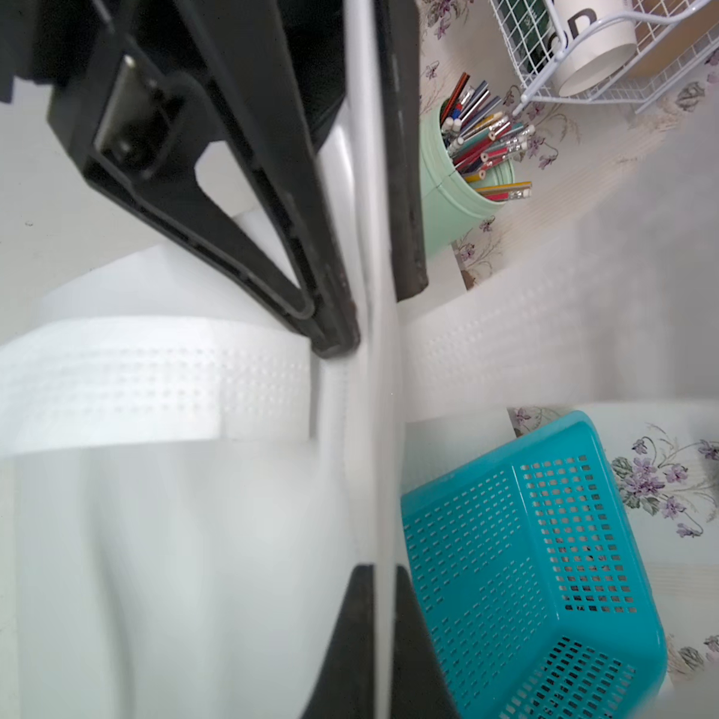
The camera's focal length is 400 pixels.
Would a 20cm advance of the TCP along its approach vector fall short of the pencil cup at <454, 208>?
yes
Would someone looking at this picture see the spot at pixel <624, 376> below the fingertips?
No.
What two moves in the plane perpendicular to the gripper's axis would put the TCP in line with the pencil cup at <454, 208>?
Go 7.0cm to the right and 3.8cm up.
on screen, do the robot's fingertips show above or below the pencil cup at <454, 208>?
The robot's fingertips appear below the pencil cup at <454, 208> in the image.
